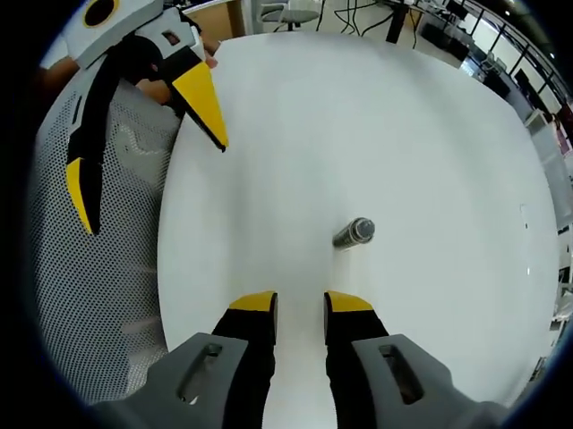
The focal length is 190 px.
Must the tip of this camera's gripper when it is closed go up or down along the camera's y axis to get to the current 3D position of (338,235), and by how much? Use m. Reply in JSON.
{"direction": "up", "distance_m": 0.042}

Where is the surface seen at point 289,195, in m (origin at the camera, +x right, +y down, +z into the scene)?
(-0.004, -0.014, 0.165)

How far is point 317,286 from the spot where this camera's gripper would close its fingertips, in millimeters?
22

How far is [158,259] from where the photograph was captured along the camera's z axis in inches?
5.81

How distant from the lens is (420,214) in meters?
0.159

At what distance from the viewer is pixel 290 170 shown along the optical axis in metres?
0.173

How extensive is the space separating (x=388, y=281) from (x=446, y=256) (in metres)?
0.077

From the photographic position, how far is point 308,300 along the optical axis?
0.454ft

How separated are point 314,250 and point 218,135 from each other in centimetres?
11.1

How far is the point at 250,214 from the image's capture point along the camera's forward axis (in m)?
0.160

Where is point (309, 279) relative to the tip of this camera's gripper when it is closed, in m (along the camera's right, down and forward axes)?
(0.008, -0.007, 0.018)

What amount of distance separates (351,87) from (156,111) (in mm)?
259

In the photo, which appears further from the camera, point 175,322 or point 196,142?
point 196,142

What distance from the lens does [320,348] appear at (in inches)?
4.93

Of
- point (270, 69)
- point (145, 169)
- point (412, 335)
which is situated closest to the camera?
point (412, 335)

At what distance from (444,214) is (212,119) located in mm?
226

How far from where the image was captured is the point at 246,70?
23.0 cm

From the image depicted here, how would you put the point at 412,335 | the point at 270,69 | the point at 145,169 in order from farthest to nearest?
the point at 270,69 > the point at 145,169 > the point at 412,335

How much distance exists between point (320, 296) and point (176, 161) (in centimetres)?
20.1

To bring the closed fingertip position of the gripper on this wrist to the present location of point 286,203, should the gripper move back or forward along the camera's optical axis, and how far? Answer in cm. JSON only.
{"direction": "forward", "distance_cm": 3.7}

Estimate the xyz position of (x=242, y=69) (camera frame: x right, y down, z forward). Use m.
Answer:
(-0.082, -0.225, 0.231)

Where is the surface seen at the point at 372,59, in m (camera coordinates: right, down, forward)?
(0.147, -0.285, 0.247)

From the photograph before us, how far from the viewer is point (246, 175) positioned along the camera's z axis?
0.172m

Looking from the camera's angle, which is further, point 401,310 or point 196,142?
point 196,142

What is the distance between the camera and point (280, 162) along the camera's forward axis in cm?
17.5

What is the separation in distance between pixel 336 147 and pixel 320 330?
0.170m

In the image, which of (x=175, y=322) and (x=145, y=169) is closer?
(x=175, y=322)
